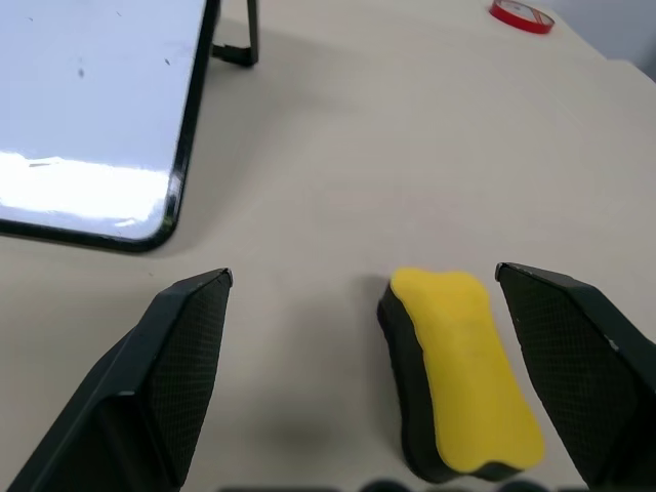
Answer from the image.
[request] Estimate the distance between the camera and point (283, 302). Answer in meters. Digits only.
[reply] 0.160
[request] Could you check which is nearer to the camera, point (140, 21) or point (415, 477)?
[reply] point (415, 477)
[request] Does point (610, 309) lie farther from the camera than point (366, 397)? Yes or no?
[reply] no
